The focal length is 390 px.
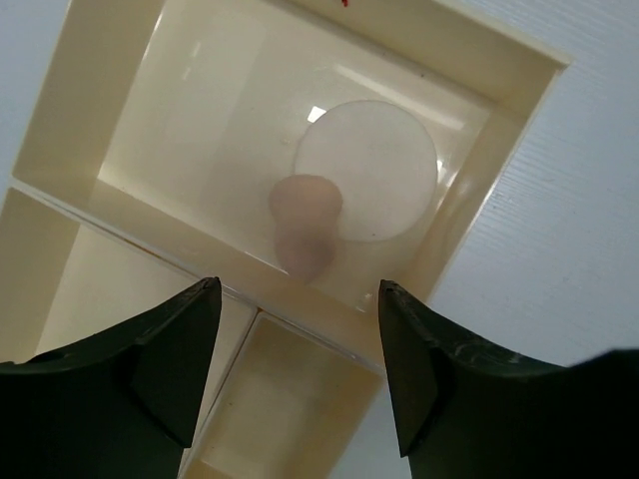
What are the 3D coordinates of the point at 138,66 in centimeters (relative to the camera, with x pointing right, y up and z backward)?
(-11.3, 11.6, -25.4)

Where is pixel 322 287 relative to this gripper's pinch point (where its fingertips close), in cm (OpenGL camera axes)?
(1.3, -1.3, -11.5)

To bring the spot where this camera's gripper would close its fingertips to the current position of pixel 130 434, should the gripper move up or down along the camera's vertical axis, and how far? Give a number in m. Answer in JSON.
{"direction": "down", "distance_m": 0.022}

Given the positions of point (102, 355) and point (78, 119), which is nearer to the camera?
point (102, 355)

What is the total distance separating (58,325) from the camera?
29.1 centimetres

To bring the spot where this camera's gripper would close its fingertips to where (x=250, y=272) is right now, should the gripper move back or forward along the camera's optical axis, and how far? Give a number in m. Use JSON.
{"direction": "forward", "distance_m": 0.085}

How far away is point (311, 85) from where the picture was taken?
247 mm

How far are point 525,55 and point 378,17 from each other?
7.7cm

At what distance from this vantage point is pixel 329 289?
26.4 cm

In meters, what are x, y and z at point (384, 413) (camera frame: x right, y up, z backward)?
(0.052, -0.122, -0.279)

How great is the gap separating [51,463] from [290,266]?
0.21m

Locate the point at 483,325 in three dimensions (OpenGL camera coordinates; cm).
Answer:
(11.5, -5.5, -26.1)

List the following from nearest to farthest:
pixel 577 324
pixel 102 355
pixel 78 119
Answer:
1. pixel 102 355
2. pixel 78 119
3. pixel 577 324

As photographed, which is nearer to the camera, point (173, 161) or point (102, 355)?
point (102, 355)

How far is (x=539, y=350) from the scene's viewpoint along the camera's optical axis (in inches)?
10.24

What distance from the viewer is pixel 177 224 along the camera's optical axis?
258 millimetres

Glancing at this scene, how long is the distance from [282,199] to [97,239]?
13.7cm

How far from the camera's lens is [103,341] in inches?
3.38

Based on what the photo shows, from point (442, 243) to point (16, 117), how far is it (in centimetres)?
30.0

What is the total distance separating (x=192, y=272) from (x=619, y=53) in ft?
0.91

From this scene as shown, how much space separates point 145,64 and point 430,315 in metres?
0.25

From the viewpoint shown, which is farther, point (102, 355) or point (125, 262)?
point (125, 262)

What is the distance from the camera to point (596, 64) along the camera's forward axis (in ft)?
0.76

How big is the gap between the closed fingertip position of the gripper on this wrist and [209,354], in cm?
4.0

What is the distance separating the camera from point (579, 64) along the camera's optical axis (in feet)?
0.76

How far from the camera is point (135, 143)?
0.863ft

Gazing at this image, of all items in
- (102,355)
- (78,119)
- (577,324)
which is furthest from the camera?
(577,324)
